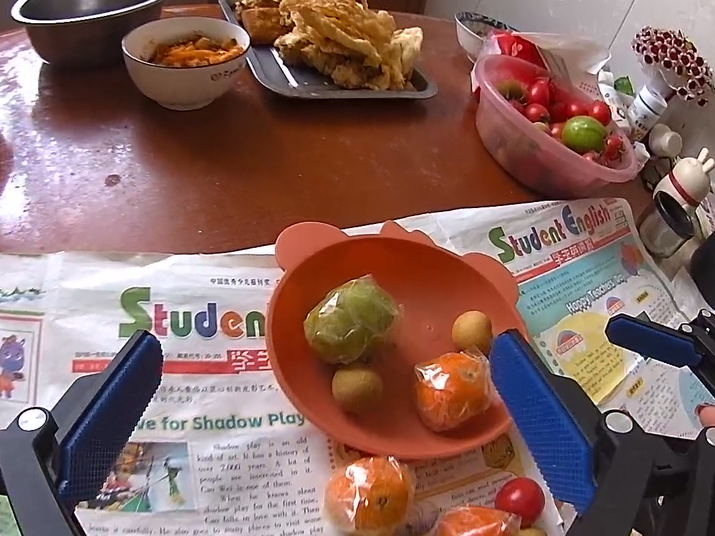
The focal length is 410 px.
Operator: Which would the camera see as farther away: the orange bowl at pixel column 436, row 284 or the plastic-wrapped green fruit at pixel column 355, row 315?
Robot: orange bowl
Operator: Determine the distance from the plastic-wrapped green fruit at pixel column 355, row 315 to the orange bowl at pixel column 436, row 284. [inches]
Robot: 3.4
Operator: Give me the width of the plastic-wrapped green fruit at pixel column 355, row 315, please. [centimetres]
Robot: 4.7
